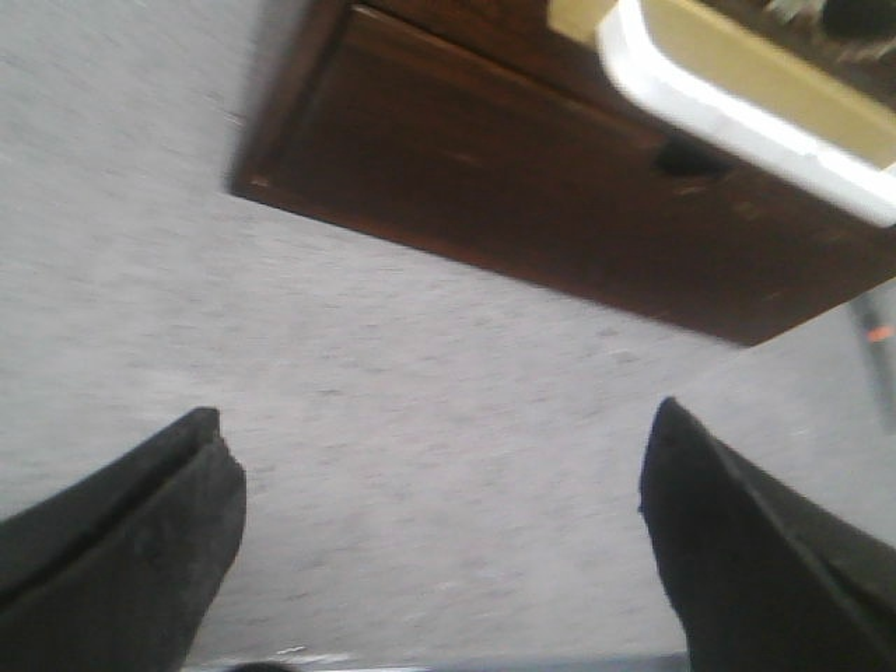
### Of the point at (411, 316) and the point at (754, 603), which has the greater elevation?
Of the point at (411, 316) and the point at (754, 603), the point at (754, 603) is higher.

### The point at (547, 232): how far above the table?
The point at (547, 232) is 44 mm above the table.

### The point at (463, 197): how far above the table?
Measured up from the table, the point at (463, 197) is at 48 mm.

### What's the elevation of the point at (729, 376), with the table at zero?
The point at (729, 376) is 0 mm above the table.

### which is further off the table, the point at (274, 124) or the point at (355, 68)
Of the point at (274, 124) and the point at (355, 68), the point at (355, 68) is higher.

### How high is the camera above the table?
The camera is 260 mm above the table.

